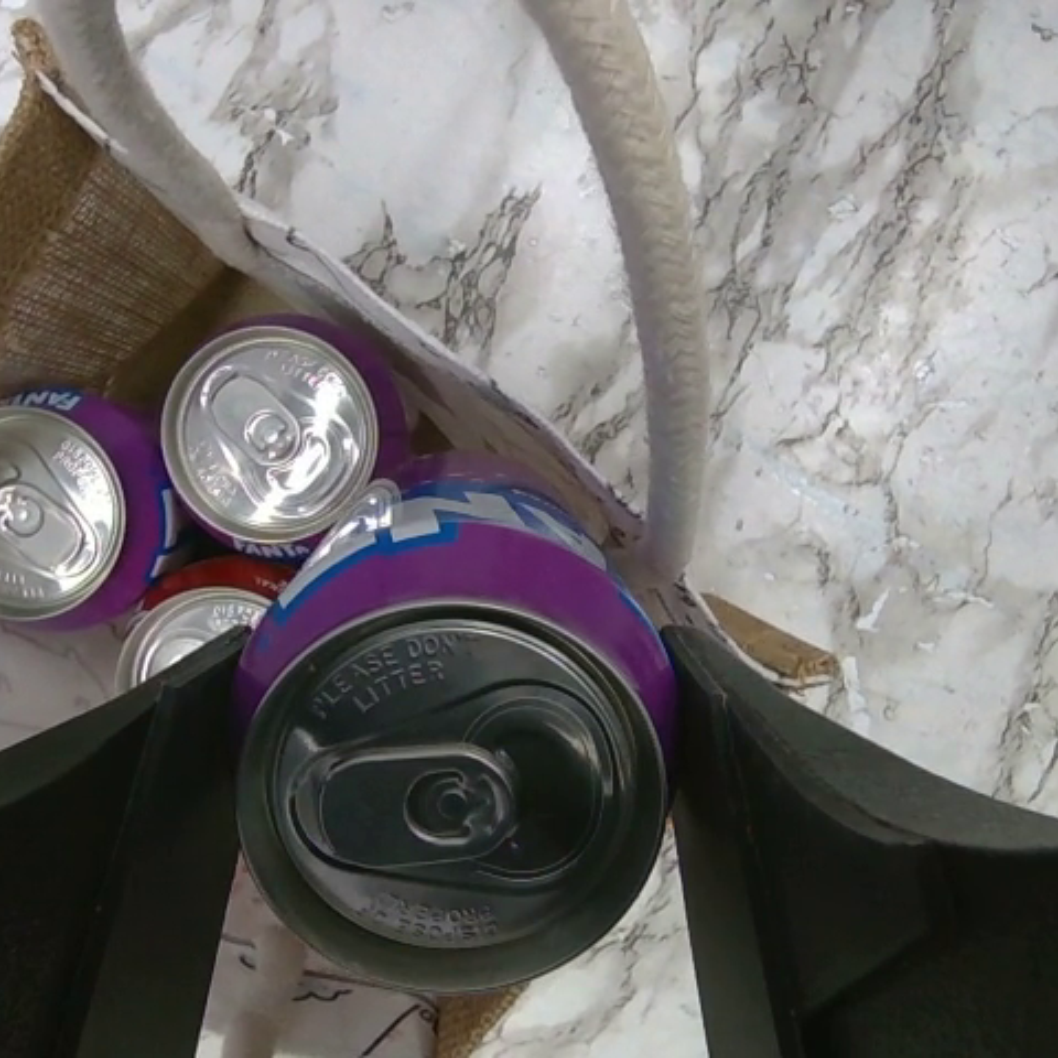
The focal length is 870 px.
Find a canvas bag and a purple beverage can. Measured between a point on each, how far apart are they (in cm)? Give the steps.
Canvas bag: pixel (98, 252), depth: about 21.5 cm
Purple beverage can: pixel (45, 516), depth: about 21.6 cm
Offset across the image: about 6.8 cm
Depth offset = 21.6 - 21.5 = 0.1 cm
Straight-line distance = sqrt(offset across the image^2 + depth offset^2) = sqrt(6.8^2 + 0.1^2) = 6.8 cm
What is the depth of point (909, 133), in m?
0.325
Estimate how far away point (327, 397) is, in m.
0.217
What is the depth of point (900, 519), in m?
0.338
